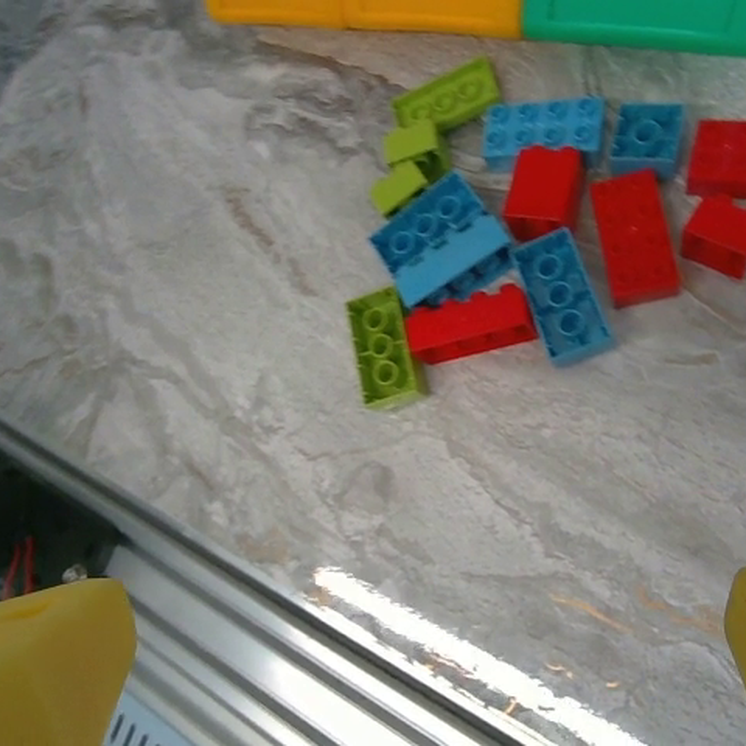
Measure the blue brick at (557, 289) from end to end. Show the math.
Real size ≈ 6.7 cm
Endpoints: (537, 239), (585, 357)
Apparent size = √((585 - 537)² + (357 - 239)²) = 127 px
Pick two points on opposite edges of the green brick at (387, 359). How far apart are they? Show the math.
Real size ≈ 6.6 cm
Endpoints: (373, 292), (398, 405)
Apparent size = √((398 - 373)² + (405 - 292)²) = 116 px
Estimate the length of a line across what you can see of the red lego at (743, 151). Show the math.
Real size ≈ 3.6 cm
Endpoints: (740, 198), (745, 122)
Apparent size = √((745 - 740)² + (198 - 122)²) = 76 px
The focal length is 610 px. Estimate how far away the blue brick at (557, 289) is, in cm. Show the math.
Distance = focal length × real size / apparent size = 610 × 6.7 / 127 = 32.2 cm
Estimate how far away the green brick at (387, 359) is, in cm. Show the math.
Distance = focal length × real size / apparent size = 610 × 6.6 / 116 = 34.7 cm
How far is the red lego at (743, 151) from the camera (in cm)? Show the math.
Distance = focal length × real size / apparent size = 610 × 3.6 / 76 = 28.9 cm
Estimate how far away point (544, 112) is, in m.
0.33
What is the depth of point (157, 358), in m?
0.42
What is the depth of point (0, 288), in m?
0.50
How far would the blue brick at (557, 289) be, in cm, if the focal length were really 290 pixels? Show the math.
Distance = focal length × real size / apparent size = 290 × 6.7 / 127 = 15.3 cm
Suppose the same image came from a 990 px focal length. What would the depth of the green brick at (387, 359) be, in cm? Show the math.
Distance = focal length × real size / apparent size = 990 × 6.6 / 116 = 56.3 cm
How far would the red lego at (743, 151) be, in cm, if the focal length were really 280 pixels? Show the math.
Distance = focal length × real size / apparent size = 280 × 3.6 / 76 = 13.3 cm
